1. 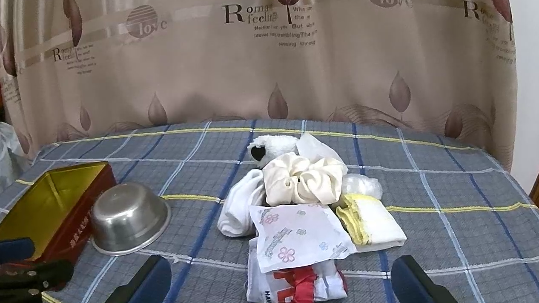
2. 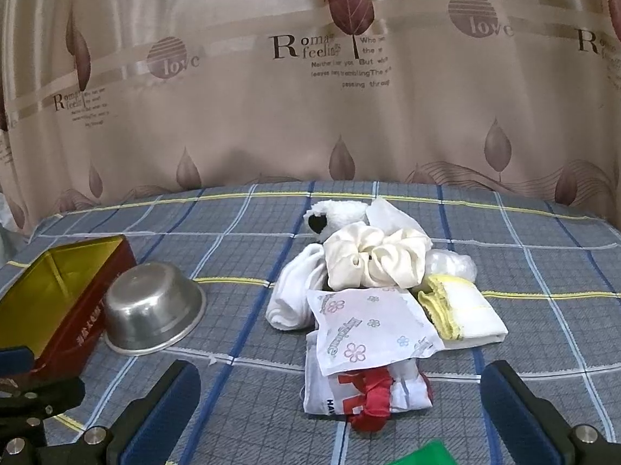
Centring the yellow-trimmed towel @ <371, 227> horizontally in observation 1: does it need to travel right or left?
left

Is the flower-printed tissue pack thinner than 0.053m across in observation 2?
no

